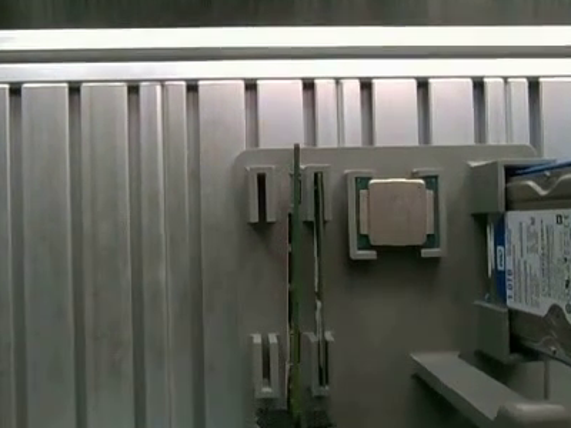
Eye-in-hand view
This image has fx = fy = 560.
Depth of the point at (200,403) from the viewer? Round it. It's about 0.37 meters away.
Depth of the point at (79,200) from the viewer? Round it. It's about 0.37 meters away.
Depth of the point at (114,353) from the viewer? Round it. It's about 0.37 meters away.
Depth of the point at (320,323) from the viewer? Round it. It's about 0.36 meters away.
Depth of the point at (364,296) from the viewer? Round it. It's about 0.38 meters away.
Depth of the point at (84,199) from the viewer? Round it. It's about 0.37 meters away.
